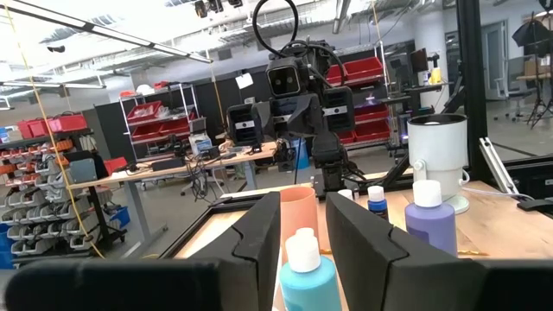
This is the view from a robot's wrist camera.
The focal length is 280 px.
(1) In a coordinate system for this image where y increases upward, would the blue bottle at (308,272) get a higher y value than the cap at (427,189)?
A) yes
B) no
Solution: B
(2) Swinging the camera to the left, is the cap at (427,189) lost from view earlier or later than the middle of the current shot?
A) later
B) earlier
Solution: B
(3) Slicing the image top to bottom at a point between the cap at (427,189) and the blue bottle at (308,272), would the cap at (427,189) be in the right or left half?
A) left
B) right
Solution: B
